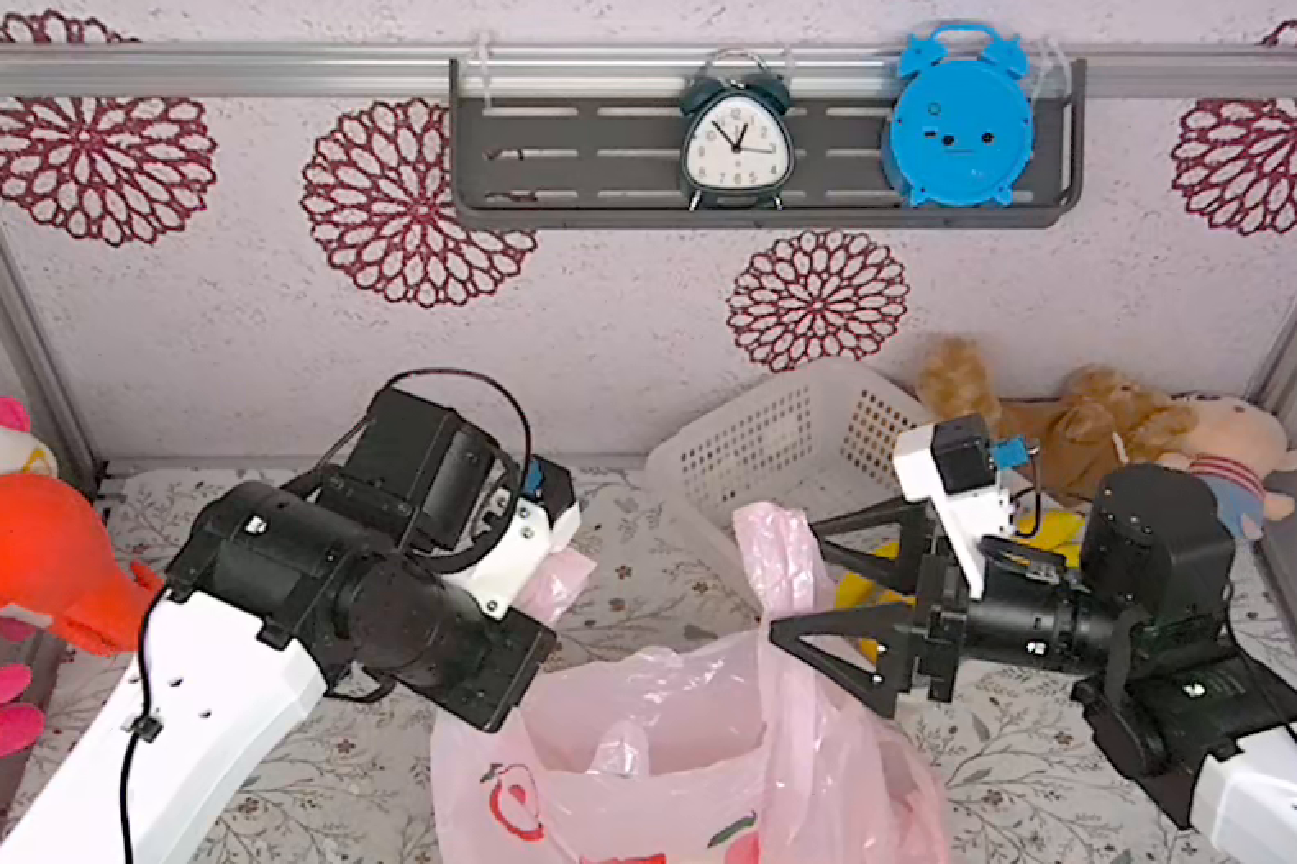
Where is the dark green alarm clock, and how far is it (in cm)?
(737, 136), 91.8 cm
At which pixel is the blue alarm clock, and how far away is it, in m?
(963, 125), 0.911 m
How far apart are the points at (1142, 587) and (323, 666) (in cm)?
39.5
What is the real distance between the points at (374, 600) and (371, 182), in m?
0.638
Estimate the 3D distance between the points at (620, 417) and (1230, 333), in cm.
59.1
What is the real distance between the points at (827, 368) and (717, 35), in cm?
34.9
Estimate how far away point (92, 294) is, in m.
1.123
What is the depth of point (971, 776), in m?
1.012
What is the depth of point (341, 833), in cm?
97.8
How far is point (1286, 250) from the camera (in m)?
1.099
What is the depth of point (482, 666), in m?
0.655
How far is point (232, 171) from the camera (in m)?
1.028
